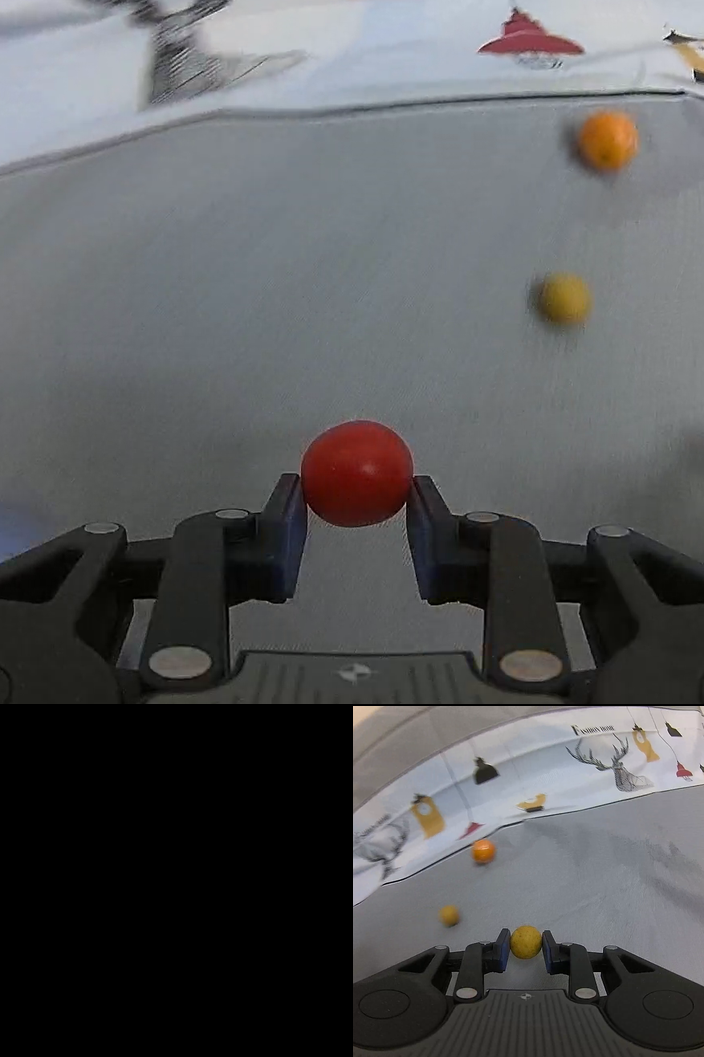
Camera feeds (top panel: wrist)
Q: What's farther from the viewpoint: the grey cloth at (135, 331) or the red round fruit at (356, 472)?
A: The grey cloth.
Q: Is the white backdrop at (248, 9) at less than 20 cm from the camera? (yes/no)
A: No.
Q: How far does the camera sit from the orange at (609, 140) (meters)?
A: 0.313 m.
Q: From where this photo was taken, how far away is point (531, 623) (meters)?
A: 0.068 m.
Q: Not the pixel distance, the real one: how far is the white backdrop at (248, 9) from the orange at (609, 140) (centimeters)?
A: 26.2 cm.
